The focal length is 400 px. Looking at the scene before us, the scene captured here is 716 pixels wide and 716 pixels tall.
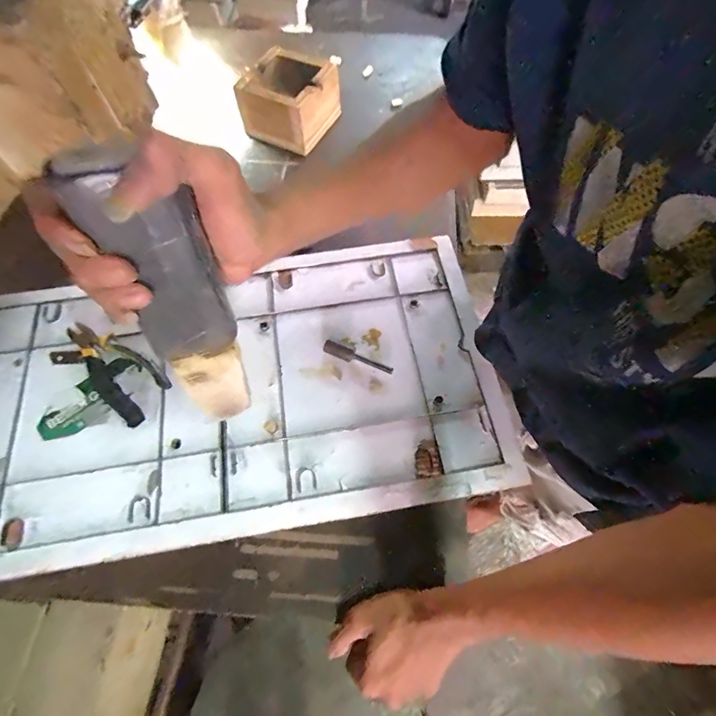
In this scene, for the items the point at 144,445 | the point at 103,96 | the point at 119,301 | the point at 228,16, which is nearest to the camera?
the point at 119,301

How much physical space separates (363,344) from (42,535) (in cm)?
38.2

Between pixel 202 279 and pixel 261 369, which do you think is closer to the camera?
pixel 202 279

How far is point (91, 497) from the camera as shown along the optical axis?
40.8cm

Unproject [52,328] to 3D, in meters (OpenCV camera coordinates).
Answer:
(-0.378, -0.036, 0.490)

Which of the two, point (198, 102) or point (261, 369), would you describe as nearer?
point (261, 369)

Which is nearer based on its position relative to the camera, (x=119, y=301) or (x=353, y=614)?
(x=119, y=301)

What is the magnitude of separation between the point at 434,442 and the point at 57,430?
0.41 metres

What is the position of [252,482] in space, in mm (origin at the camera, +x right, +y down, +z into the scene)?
(-110, 131, 416)

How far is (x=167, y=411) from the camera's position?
44.7 centimetres

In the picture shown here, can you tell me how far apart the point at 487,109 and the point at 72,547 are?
53.5cm

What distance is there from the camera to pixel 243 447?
430 millimetres

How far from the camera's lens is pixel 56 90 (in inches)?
11.72

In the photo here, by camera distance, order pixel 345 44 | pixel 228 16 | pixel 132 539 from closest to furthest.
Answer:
pixel 132 539, pixel 345 44, pixel 228 16

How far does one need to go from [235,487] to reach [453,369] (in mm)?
275

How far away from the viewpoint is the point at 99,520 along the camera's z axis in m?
0.40

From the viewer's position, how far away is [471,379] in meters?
0.46

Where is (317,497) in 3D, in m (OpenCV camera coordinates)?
(-0.041, 0.143, 0.406)

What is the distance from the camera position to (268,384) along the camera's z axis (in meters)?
0.46

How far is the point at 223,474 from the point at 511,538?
1009 millimetres

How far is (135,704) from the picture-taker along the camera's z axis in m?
0.64

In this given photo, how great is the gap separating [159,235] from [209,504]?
296mm

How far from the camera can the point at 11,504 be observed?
15.89 inches
